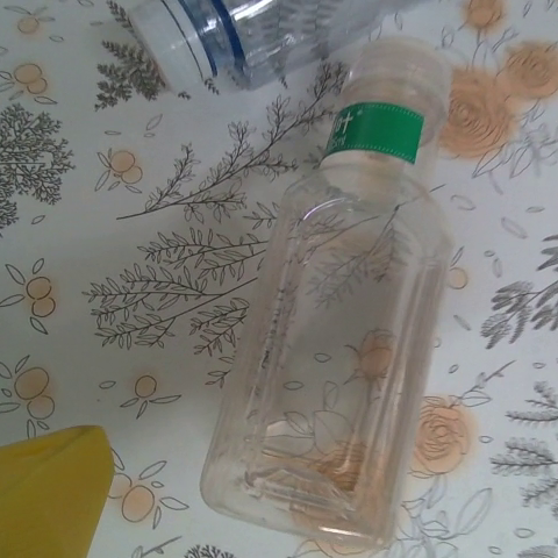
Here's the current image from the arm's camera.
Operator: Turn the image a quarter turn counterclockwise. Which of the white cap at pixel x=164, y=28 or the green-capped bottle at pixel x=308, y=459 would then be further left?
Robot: the white cap
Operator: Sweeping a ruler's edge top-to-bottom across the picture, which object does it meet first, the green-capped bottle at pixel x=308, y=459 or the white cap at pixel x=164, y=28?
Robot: the white cap
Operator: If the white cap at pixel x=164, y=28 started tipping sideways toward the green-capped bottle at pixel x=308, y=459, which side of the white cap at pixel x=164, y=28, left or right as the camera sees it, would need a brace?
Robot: right
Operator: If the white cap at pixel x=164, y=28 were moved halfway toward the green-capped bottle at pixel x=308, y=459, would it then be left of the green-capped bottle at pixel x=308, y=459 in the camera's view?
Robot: yes
